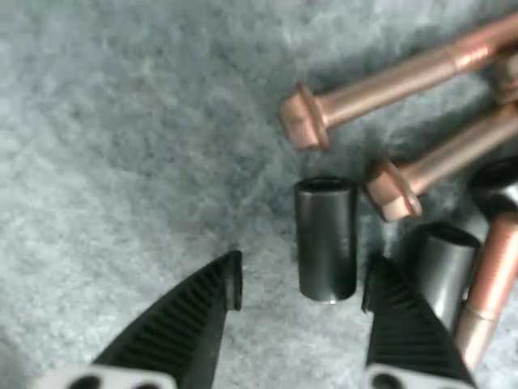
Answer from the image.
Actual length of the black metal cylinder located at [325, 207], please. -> Maybe 1.4 in.
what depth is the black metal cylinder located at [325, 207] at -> The depth is 3.8 in.
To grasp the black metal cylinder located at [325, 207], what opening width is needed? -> Probably around 0.6 in.
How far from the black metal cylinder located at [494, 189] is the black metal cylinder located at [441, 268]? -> approx 1.0 in
